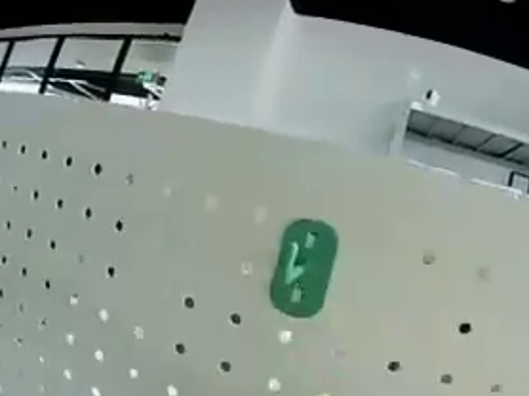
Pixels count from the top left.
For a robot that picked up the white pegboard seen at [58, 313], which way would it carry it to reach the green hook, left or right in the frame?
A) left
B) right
B)
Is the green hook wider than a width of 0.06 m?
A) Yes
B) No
B)
